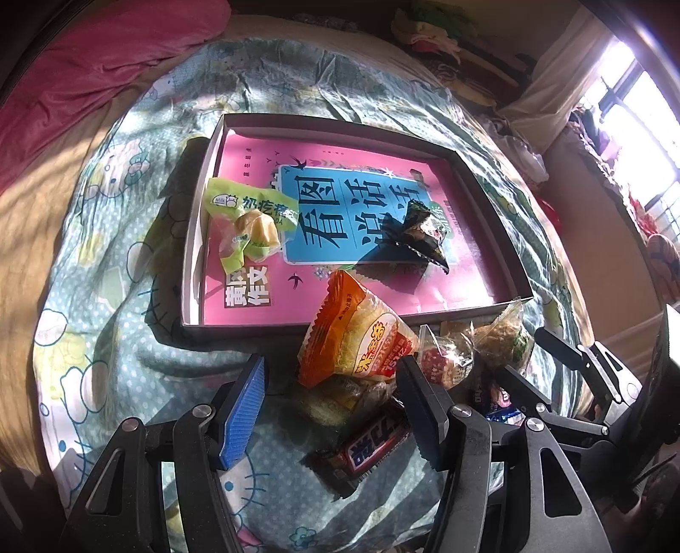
* **the spot at pixel 279,311 distance from viewpoint:** 17.1 centimetres
* **which nearer the spot at pixel 543,198 vs the spot at pixel 386,187:** The spot at pixel 386,187
* **the spot at pixel 270,440 camera depth:** 13.7 centimetres
* **straight-line distance the spot at pixel 407,433 to the spot at pixel 543,198:** 166.9 centimetres
* **closest to lens, the spot at pixel 407,433 or the spot at pixel 480,228:** The spot at pixel 407,433
* **the spot at pixel 457,352 depth (from camera):** 17.0 centimetres
